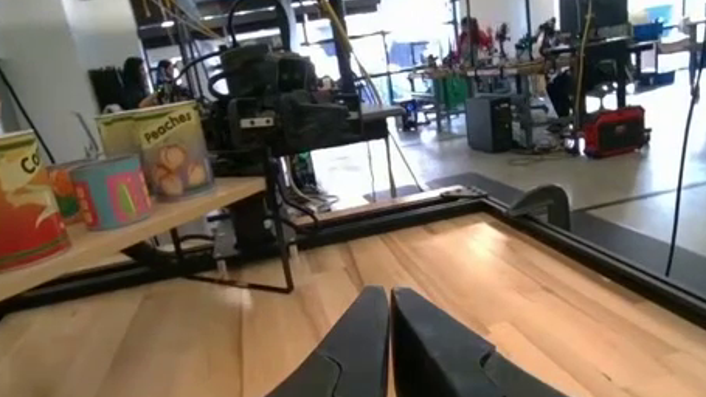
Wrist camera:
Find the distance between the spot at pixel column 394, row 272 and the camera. About 61.7cm
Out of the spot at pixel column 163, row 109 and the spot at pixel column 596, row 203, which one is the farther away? The spot at pixel column 596, row 203
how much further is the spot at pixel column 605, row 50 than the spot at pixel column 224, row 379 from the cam About 382.1cm
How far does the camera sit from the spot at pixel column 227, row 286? About 64.7cm
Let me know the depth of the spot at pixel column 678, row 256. About 246.7cm
